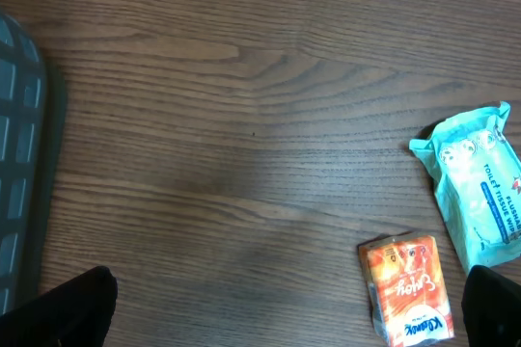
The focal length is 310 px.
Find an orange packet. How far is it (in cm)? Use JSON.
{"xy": [399, 258], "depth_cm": 22.8}
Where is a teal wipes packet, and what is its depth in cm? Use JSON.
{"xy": [500, 222], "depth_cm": 22.7}
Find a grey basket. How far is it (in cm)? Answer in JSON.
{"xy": [9, 77], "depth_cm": 18.0}
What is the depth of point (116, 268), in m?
0.250
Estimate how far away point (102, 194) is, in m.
0.252
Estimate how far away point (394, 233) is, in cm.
25.5
